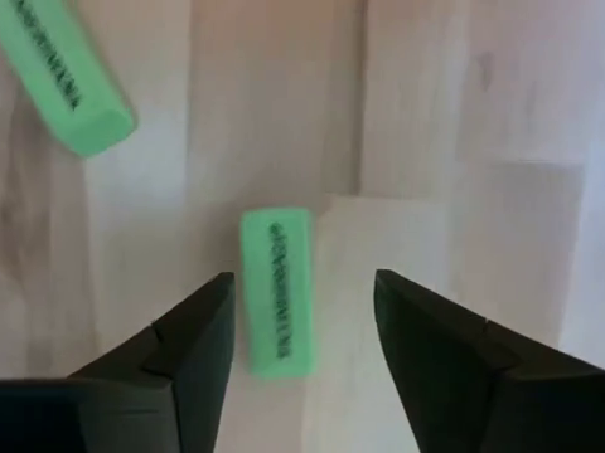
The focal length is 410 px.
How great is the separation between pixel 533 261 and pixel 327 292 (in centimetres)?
7.1

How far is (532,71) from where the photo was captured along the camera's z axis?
0.454ft

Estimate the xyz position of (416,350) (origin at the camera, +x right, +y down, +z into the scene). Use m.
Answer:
(0.024, 0.026, 0.089)

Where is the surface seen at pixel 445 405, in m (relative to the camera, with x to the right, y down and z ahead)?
(0.026, 0.033, 0.079)

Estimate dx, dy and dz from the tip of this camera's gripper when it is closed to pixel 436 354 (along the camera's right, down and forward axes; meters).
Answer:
(0.023, 0.006, -0.028)

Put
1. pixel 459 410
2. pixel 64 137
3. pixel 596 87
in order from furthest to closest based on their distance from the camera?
1. pixel 596 87
2. pixel 64 137
3. pixel 459 410

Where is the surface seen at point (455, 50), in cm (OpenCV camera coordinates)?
(4.9, -5.6, 13.6)

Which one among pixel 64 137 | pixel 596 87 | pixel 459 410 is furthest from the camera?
pixel 596 87

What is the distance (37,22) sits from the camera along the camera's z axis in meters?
0.114

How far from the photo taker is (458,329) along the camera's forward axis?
7.8 centimetres

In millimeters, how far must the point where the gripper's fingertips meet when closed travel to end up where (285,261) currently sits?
24

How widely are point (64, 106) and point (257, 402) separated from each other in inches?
4.51

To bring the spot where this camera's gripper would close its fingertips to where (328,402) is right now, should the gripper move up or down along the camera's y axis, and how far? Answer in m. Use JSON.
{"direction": "down", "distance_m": 0.043}

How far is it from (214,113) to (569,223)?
0.124 meters

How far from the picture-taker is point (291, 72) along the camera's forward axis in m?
0.132

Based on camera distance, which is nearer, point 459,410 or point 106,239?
point 459,410

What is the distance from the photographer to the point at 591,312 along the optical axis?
0.150 meters

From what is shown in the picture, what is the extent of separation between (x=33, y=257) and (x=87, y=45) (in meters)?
0.071

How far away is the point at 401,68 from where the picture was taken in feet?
0.442

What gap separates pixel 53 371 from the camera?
13.7 centimetres

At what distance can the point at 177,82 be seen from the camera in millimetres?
129

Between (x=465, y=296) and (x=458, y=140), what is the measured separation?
2.08 inches

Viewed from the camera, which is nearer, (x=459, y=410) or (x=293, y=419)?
(x=459, y=410)

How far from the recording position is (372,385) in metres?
0.147

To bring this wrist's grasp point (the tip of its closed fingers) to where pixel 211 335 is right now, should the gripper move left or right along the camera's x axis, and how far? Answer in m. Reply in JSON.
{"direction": "left", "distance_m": 0.020}

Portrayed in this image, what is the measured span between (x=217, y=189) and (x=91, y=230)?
4.4 cm
